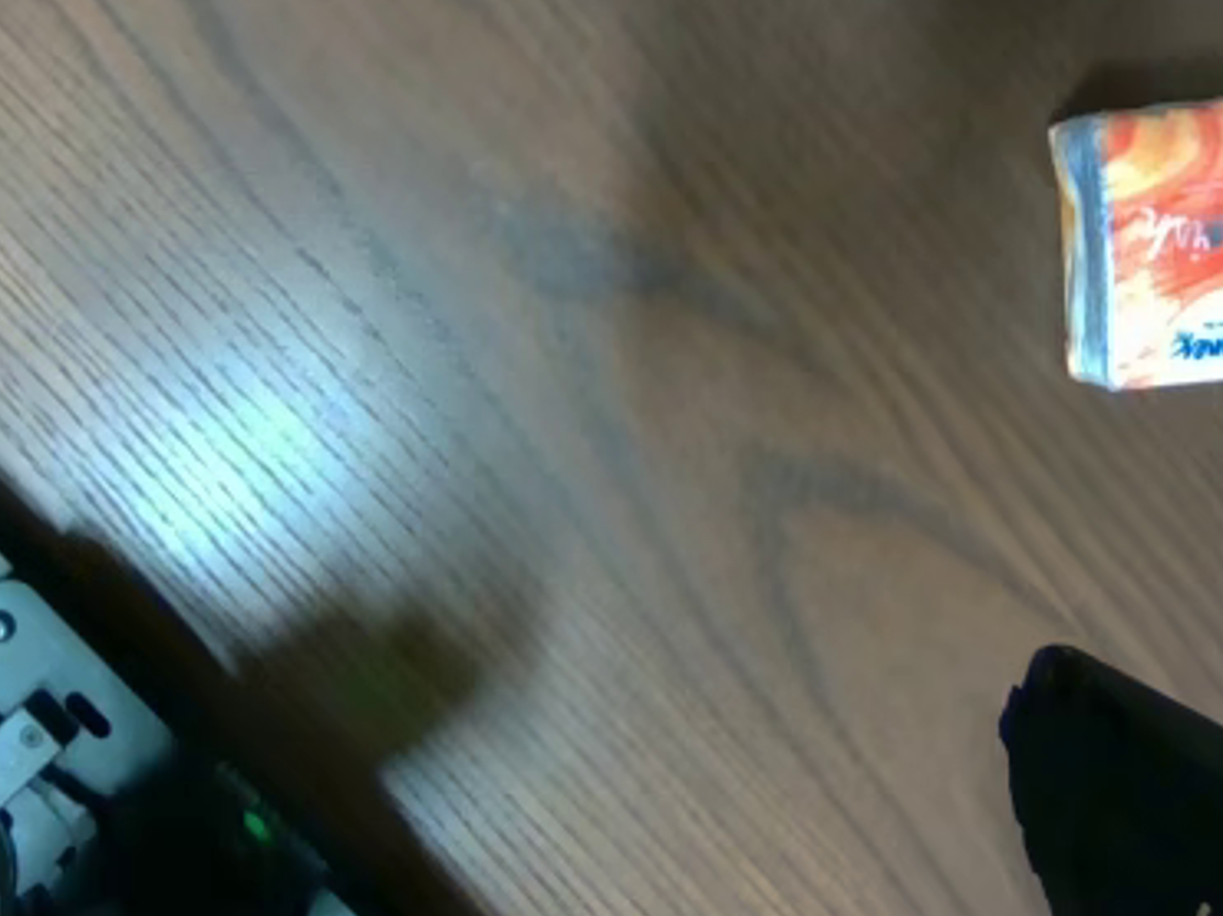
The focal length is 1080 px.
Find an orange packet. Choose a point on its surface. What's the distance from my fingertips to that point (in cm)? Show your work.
Where the fingertips would meet: pixel (472, 713), depth ≈ 9.5 cm
Orange packet: pixel (1175, 169), depth ≈ 26.9 cm
Forward = object depth − fingertip depth = 26.9 − 9.5 = 17.4 cm
Right of the fingertips ≈ 17.6 cm
Down from the fingertips ≈ -7.6 cm
Distance = √(forward² + right² + down²) = √(17.4² + 17.6² + (-7.6)²) = 25.9 cm
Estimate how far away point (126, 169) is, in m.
0.316
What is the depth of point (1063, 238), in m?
0.302
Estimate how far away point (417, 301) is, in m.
0.314
